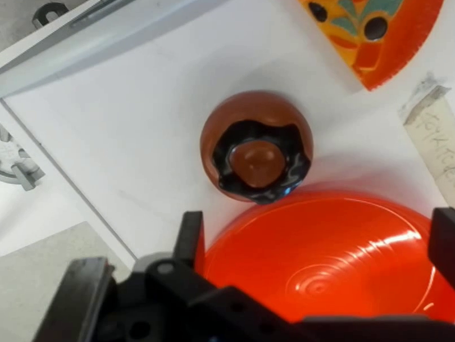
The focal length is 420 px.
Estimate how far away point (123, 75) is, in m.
0.215
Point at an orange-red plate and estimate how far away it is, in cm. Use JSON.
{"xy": [329, 254], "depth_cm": 27.8}
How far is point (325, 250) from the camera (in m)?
0.276
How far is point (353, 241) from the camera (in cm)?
26.8
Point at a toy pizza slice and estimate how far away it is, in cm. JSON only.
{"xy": [380, 27], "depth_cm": 18.5}
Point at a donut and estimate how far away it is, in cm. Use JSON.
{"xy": [257, 160], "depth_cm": 20.5}
